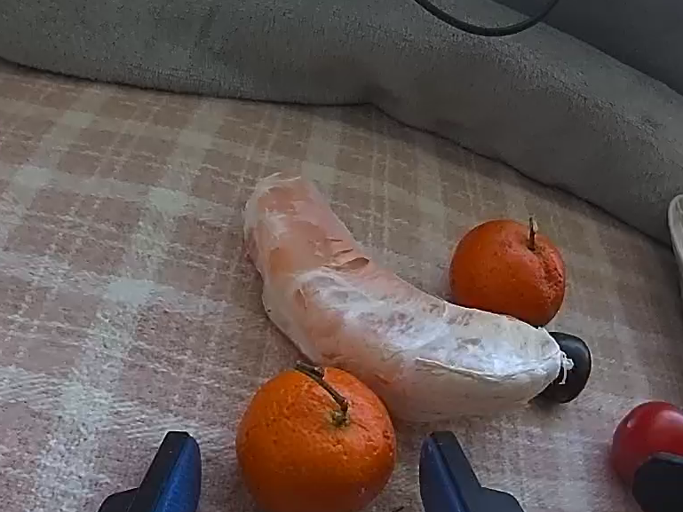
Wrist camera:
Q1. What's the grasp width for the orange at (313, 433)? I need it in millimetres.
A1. Looks like 35 millimetres.

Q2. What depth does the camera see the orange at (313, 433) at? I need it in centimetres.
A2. 11.0 centimetres from the camera.

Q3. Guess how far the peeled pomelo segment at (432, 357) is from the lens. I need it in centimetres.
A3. It's roughly 12.9 centimetres from the lens.

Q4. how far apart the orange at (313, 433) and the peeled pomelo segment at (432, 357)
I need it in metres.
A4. roughly 0.037 metres

